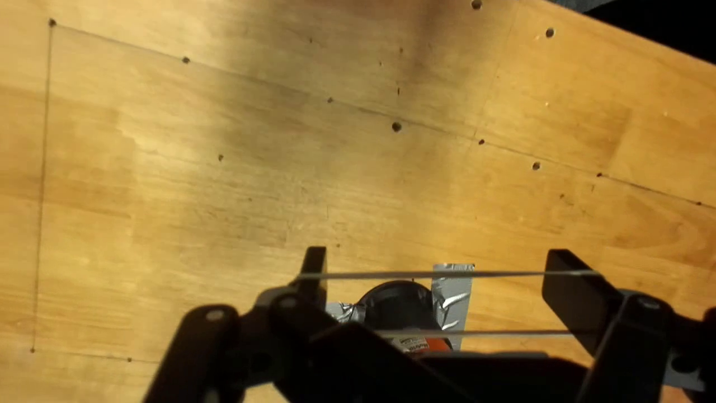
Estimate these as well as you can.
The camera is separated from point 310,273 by 13 centimeters.
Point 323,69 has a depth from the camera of 37 centimeters.
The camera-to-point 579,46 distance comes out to 40 centimeters.
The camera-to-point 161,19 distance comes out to 34 centimeters.
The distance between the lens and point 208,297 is 41 centimeters.
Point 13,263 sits 38 centimeters from the camera.
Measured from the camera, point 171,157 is 37 centimeters away.
